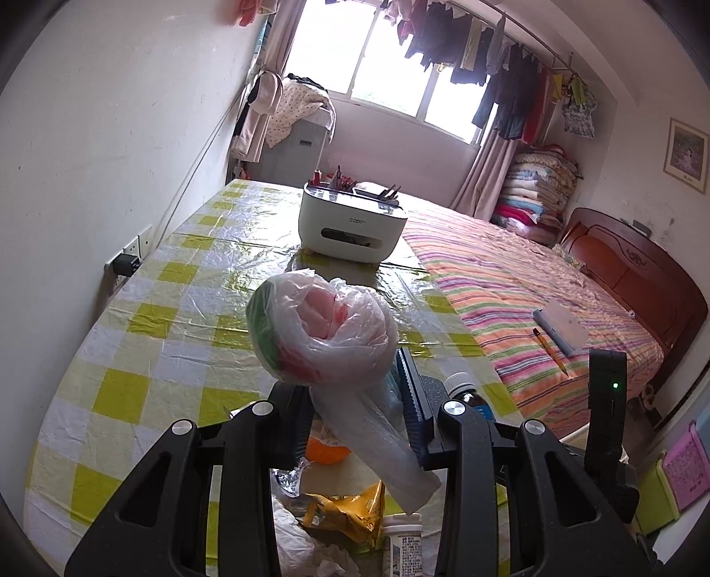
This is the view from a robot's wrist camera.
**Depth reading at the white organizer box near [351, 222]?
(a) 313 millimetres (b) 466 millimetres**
(b) 466 millimetres

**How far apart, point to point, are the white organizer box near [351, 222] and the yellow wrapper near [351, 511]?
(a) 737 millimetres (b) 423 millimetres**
(b) 423 millimetres

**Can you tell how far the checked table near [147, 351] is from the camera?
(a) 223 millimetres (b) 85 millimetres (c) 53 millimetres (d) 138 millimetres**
(a) 223 millimetres

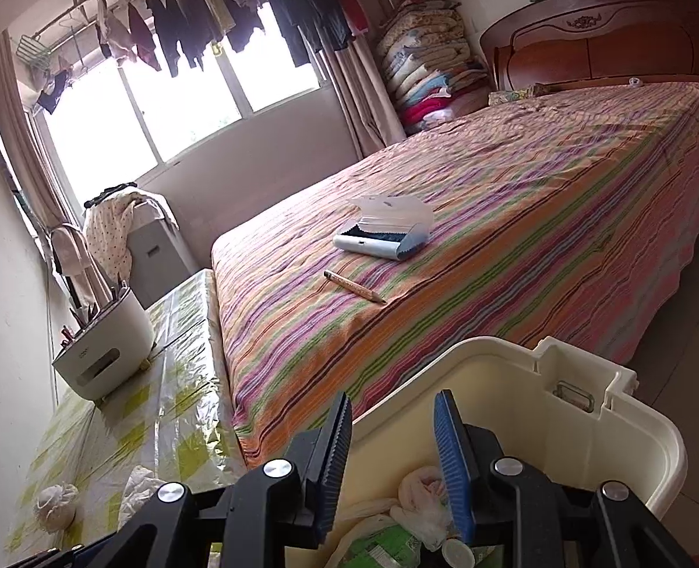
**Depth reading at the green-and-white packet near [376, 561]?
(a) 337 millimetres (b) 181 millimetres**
(b) 181 millimetres

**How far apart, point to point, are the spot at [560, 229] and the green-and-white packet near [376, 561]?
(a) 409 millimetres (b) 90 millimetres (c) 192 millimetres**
(a) 409 millimetres

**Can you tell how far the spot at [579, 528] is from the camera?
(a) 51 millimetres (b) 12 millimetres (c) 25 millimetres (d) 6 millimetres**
(a) 51 millimetres

